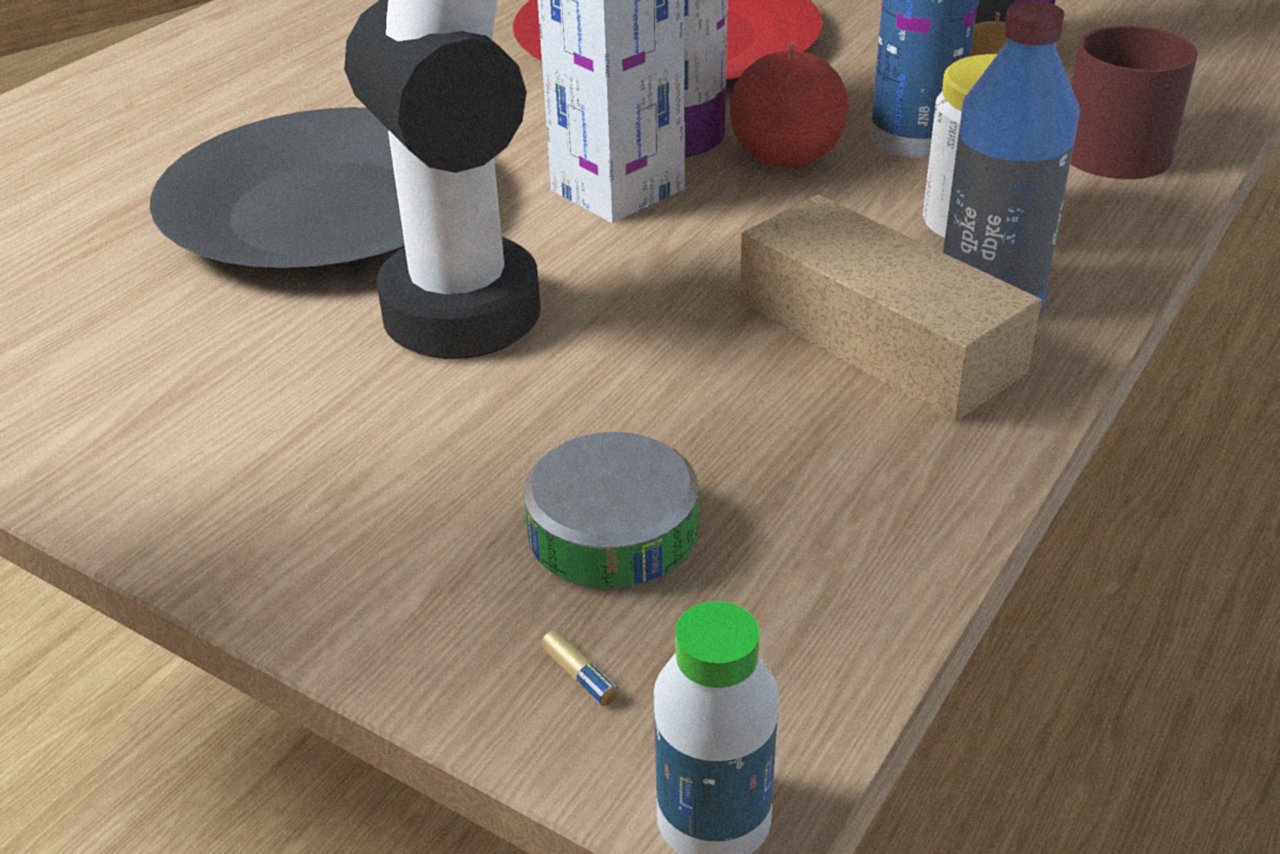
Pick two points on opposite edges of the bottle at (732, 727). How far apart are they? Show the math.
True size ~ 4.4 cm
Opposite edges: (655, 727), (776, 727)
Apparent size = 776 - 655 = 121 px
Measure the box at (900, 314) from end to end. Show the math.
True size ~ 18.3 cm
Opposite edges: (741, 239), (1026, 373)
Apparent size = sqrt((1026 - 741)**2 + (373 - 239)**2) = 315 px
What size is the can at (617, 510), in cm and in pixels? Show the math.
True size ~ 8.2 cm
Opposite edges: (525, 510), (697, 510)
Apparent size = 697 - 525 = 172 px
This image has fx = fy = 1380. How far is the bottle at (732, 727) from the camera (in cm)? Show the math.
Distance = focal length * true size / apparent size = 1380 * 4.4 / 121 = 50.2 cm
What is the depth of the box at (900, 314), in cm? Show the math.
Distance = focal length * true size / apparent size = 1380 * 18.3 / 315 = 80.2 cm
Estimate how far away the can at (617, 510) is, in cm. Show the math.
Distance = focal length * true size / apparent size = 1380 * 8.2 / 172 = 65.8 cm
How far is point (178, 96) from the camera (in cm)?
111.2
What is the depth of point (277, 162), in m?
1.000
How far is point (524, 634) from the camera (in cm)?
63.9
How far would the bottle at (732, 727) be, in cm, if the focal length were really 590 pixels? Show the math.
Distance = focal length * true size / apparent size = 590 * 4.4 / 121 = 21.5 cm
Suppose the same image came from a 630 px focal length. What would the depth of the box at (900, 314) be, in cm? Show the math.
Distance = focal length * true size / apparent size = 630 * 18.3 / 315 = 36.6 cm
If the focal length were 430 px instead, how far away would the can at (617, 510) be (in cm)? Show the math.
Distance = focal length * true size / apparent size = 430 * 8.2 / 172 = 20.5 cm
